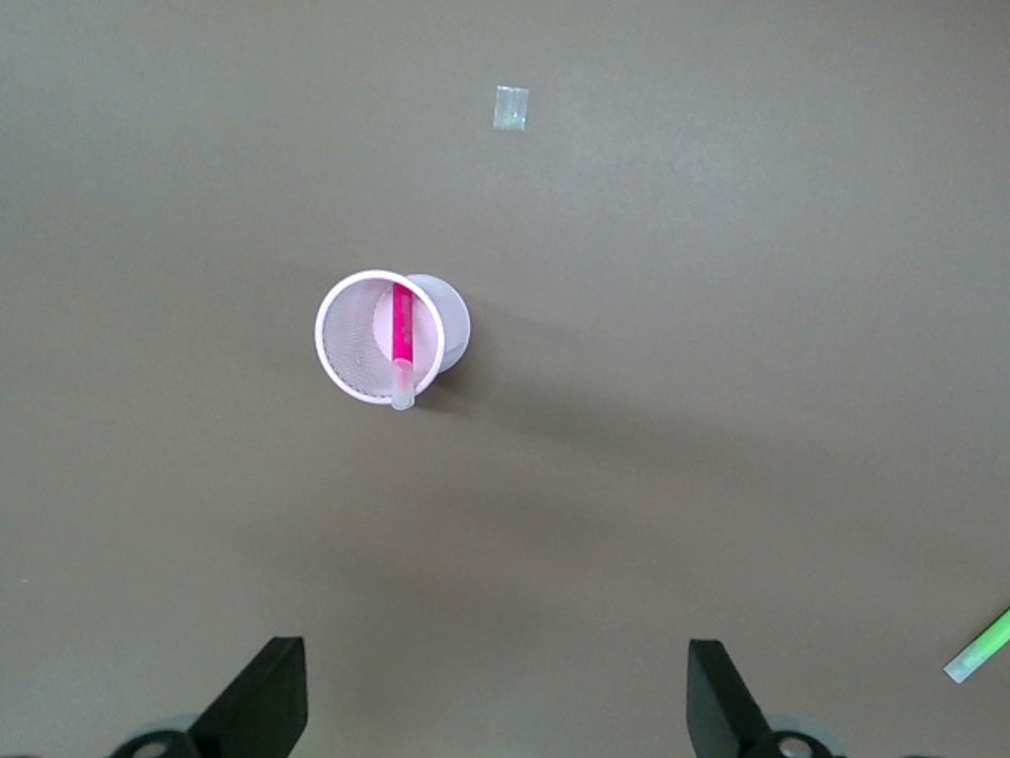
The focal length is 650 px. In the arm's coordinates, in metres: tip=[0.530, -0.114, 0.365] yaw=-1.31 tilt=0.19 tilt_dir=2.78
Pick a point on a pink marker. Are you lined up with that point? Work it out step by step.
Pink marker: at (403, 394)
Where the gripper would land: (577, 375)
Gap right in the picture ≈ -0.109 m
Gap up in the picture ≈ 0.009 m (measured in the arm's xy plane; from this camera angle, the point appears below the landing spot)
Picture right, in the arm's axes = (cos(yaw), sin(yaw)) = (cos(-1.31), sin(-1.31)) = (0.258, -0.966)
Picture up, in the arm's axes = (-sin(yaw), cos(yaw)) = (0.966, 0.258)
Move = gap right · picture right + gap up · picture up = -0.109 · (0.258, -0.966) + 0.009 · (0.966, 0.258) = (-0.019, 0.108) m
Target = tip + move = (0.530, -0.114) + (-0.019, 0.108) = (0.511, -0.006) m
Distance to move = √((-0.019)² + 0.108²) = 0.110 m
Lined up (within 0.02 m)? 0.110 ≥ 0.02, so no
